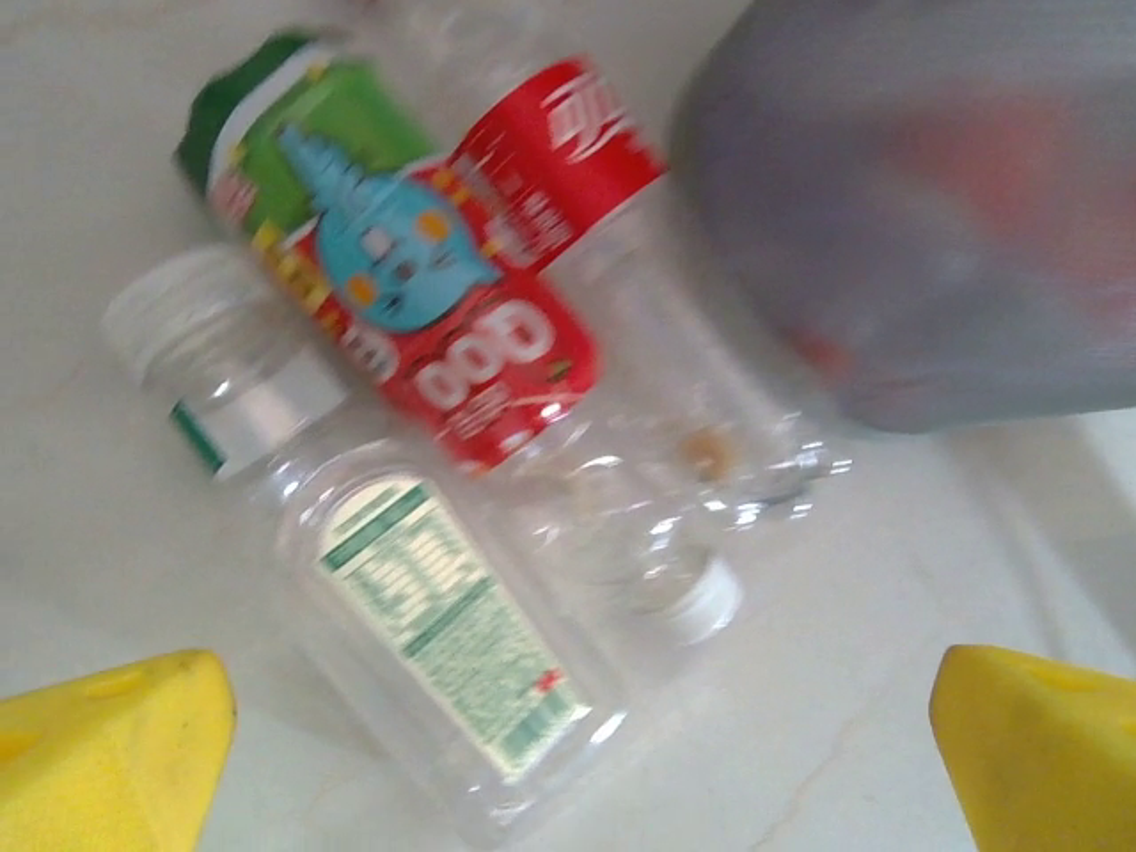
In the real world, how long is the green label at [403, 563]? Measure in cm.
7.7cm.
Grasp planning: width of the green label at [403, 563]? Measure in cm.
Approximately 2.8cm.
